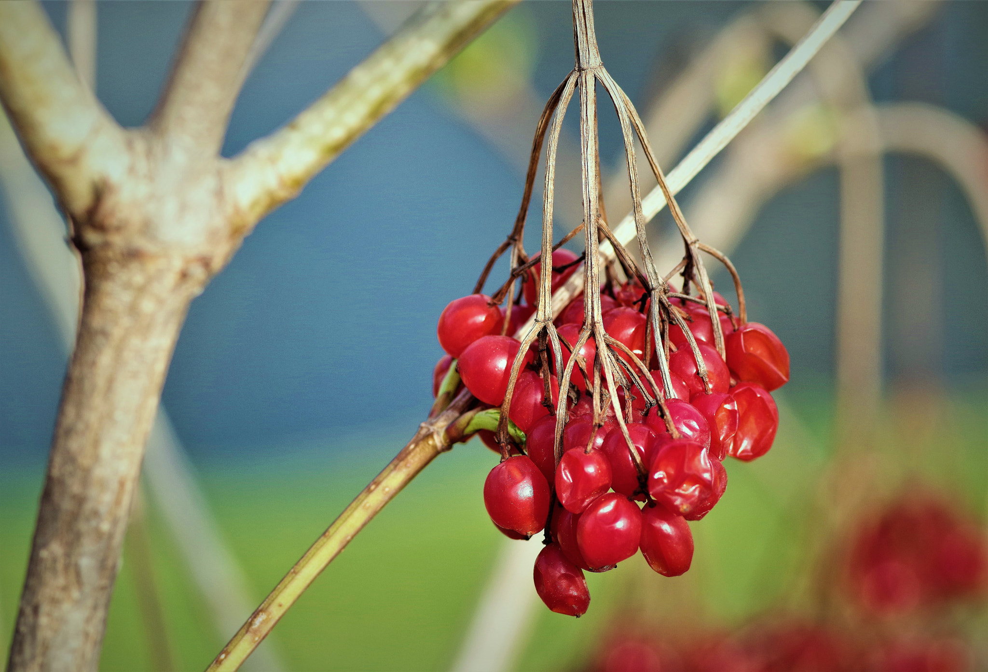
Prompt: the camera and the glossy red fruit at (517, 496) more than 8 inches apart? True or false?
Response: false

Prompt: the camera and the surface at (157, 140) more than 3.1 inches apart? True or false?
Response: true

Prompt: the camera and the cluster of red berries at (603, 445) more than 10 inches apart? True or false?
Response: false

